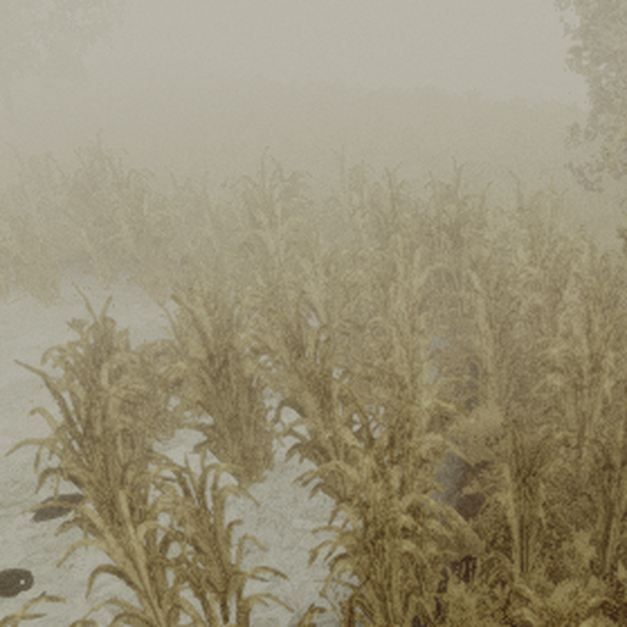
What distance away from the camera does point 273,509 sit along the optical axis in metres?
6.99

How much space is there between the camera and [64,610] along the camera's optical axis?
20.1 ft

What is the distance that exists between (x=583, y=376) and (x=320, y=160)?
13.9 metres

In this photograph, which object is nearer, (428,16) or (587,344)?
(587,344)

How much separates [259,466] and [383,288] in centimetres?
253

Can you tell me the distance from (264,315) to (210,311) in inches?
63.7

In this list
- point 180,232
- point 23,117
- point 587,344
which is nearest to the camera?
point 587,344

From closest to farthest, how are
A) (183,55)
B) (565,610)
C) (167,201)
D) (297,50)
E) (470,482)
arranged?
(565,610), (470,482), (167,201), (297,50), (183,55)

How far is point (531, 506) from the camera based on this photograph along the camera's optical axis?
15.7ft

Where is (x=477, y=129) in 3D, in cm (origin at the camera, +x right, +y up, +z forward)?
(432, 456, 1987)

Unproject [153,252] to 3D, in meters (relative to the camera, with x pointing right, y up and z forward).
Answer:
(-2.49, 0.84, 12.15)

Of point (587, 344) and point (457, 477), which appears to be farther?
point (457, 477)

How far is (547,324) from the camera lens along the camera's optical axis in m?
7.45

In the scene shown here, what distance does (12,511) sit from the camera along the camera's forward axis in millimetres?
7647

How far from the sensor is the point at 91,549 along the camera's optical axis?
6860mm

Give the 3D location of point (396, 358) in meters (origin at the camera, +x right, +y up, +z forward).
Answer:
(0.84, -0.48, 7.21)

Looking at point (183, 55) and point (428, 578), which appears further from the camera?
point (183, 55)

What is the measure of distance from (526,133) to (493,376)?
13.7 meters
